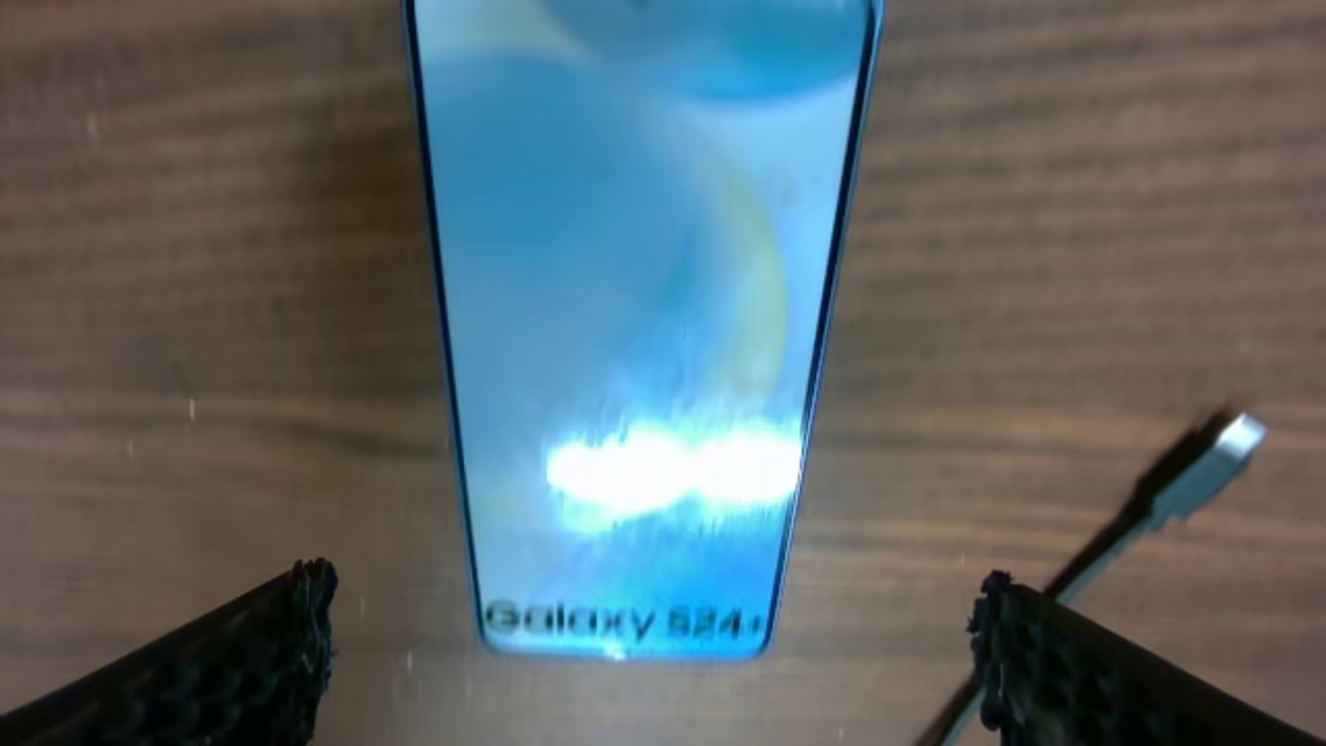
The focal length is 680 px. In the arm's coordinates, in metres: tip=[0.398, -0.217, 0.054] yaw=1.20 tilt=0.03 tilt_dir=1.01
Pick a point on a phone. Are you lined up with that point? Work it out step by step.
Phone: pixel (643, 125)
Spot straight below the gripper: (653, 430)
Error right in the image ≈ -0.002 m
Error up in the image ≈ 0.060 m
Image right, in the arm's axes = (cos(yaw), sin(yaw)) = (cos(1.20), sin(1.20)) = (0.362, 0.932)
Image up, in the arm's axes = (-sin(yaw), cos(yaw)) = (-0.932, 0.362)
Move = error right · image right + error up · image up = -0.002 · (0.362, 0.932) + 0.060 · (-0.932, 0.362) = (-0.057, 0.020) m
New position = tip + move = (0.398, -0.217) + (-0.057, 0.020) = (0.341, -0.197) m
Length of the move = √((-0.057)² + 0.020²) = 0.060 m
Lined up (within 0.02 m)? 0.060 ≥ 0.02, so no
